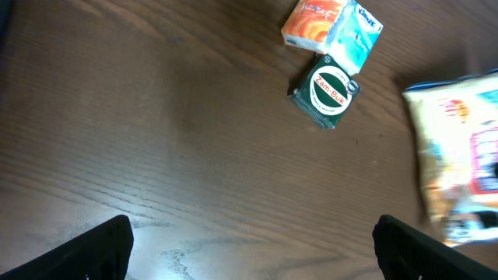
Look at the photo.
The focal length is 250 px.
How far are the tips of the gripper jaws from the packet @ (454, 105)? about 33.9 cm
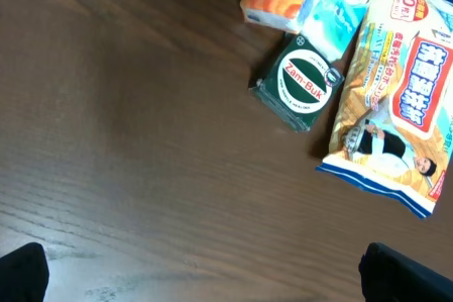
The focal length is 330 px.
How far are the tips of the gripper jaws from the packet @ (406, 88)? about 29.3 cm
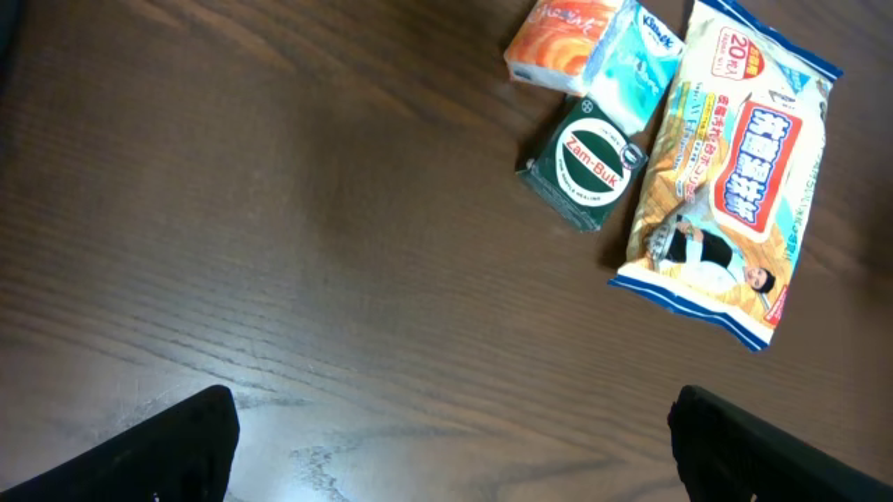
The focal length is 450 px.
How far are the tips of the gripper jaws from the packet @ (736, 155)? about 29.9 cm
